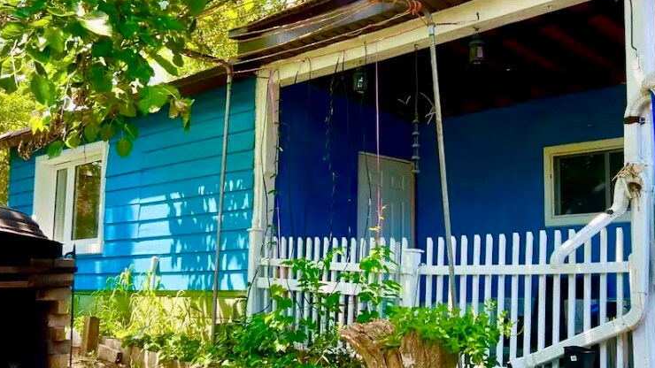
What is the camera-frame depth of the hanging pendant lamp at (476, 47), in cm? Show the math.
Edge pixels: (477, 33), (476, 65)
True span across the view ≈ 27.9 cm
Apparent span = sqrt((477 - 476)^2 + (65 - 33)^2) = 32 px
Focal length ≈ 670 px
Depth = focal length * true span / apparent span = 670 * 27.9 / 32 = 584.2 cm
